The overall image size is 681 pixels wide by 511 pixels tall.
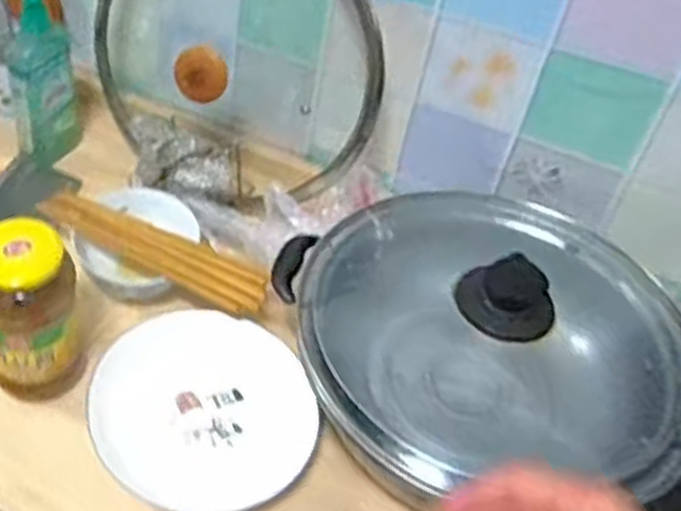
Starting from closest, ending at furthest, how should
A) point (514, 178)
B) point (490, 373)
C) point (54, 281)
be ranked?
point (54, 281) < point (490, 373) < point (514, 178)

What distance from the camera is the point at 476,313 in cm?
66.9

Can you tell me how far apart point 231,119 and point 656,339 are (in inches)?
18.43

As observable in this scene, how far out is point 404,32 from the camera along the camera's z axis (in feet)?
2.60

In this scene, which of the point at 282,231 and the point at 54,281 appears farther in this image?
the point at 282,231

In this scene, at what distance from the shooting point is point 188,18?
0.87 meters

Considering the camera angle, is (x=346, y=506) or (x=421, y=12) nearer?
(x=346, y=506)

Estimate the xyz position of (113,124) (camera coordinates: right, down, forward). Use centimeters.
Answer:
(-27.1, -15.7, 95.3)

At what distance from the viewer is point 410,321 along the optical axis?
76.3 centimetres

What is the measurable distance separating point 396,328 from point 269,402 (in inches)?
5.05

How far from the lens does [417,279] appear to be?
2.535ft

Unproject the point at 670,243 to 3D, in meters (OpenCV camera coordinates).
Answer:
(0.281, -0.016, 0.835)

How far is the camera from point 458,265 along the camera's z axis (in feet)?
2.56

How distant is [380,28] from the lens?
2.593 ft

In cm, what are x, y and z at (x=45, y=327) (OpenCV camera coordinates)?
(-24.1, 6.1, 65.3)

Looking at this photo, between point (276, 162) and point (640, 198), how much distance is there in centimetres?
36.1

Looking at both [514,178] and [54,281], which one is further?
[514,178]

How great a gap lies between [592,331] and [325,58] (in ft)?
1.13

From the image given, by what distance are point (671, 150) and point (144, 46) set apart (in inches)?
20.47

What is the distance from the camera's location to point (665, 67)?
73.6cm

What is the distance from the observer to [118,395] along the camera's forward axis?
28.18 inches

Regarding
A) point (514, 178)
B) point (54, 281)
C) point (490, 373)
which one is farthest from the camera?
point (514, 178)

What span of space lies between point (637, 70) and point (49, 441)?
58.2 centimetres
